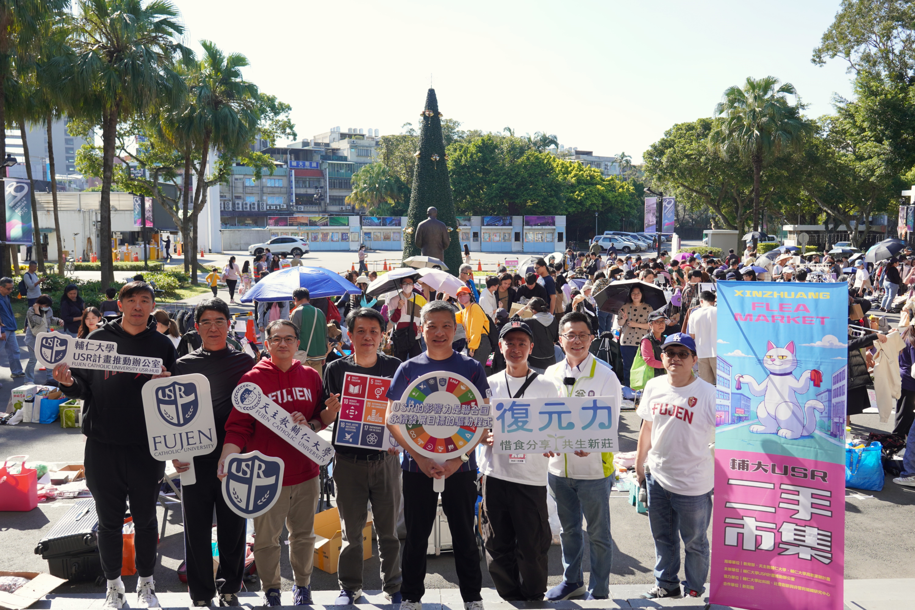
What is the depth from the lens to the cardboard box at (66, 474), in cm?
643.4
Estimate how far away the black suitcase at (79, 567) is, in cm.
446.9
